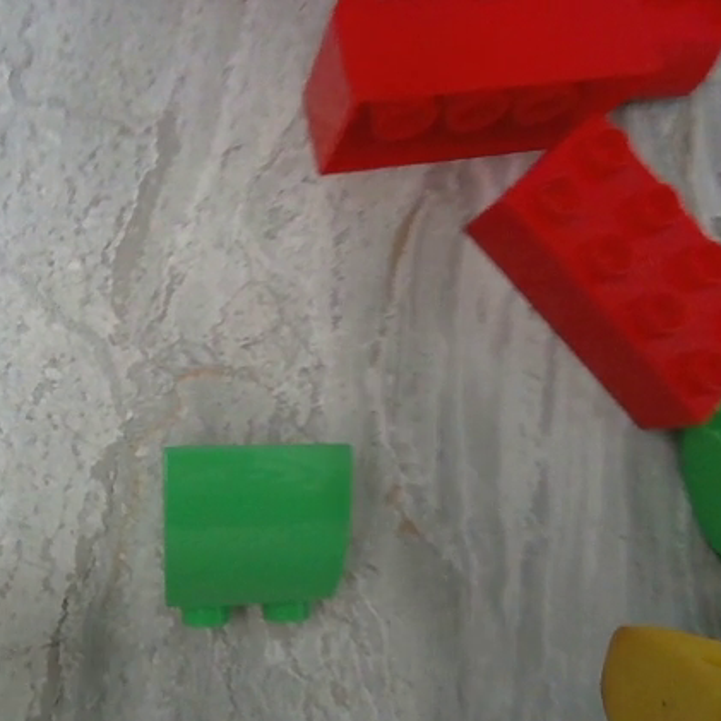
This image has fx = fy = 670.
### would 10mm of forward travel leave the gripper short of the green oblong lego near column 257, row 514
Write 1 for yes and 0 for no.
1

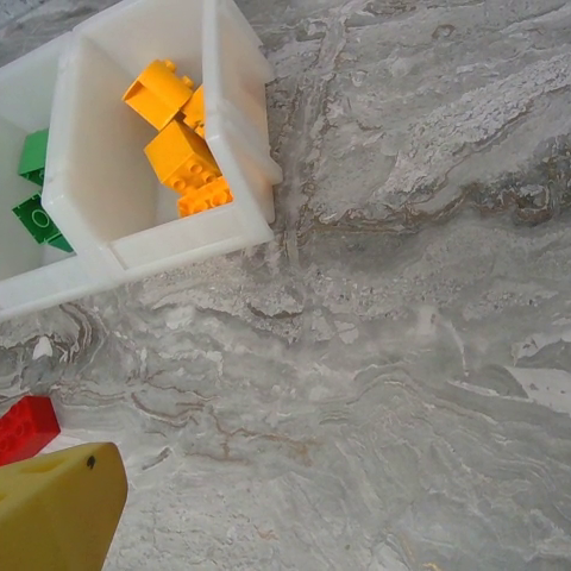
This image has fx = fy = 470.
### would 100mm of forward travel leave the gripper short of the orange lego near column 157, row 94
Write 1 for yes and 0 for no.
1

